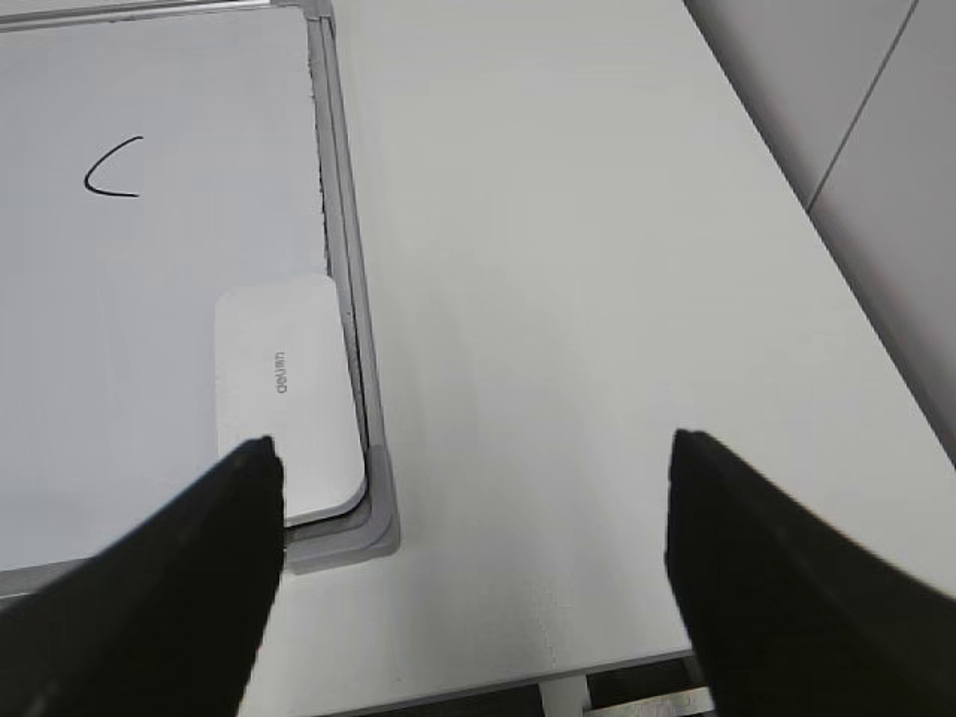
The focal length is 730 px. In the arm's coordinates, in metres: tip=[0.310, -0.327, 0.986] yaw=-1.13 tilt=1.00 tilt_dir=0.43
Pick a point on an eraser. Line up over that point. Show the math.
Eraser: at (287, 396)
Where the gripper would land: (456, 679)
Error right in the image ≈ -0.082 m
Error up in the image ≈ 0.125 m
Image right, in the arm's axes = (cos(yaw), sin(yaw)) = (cos(-1.13), sin(-1.13)) = (0.427, -0.904)
Image up, in the arm's axes = (-sin(yaw), cos(yaw)) = (0.904, 0.427)
Move = error right · image right + error up · image up = -0.082 · (0.427, -0.904) + 0.125 · (0.904, 0.427) = (0.078, 0.128) m
Goal = tip + move = (0.310, -0.327) + (0.078, 0.128) = (0.388, -0.199) m
Distance to move = √(0.078² + 0.128²) = 0.150 m
Already lined up (within 0.02 m)? 0.150 ≥ 0.02, so no
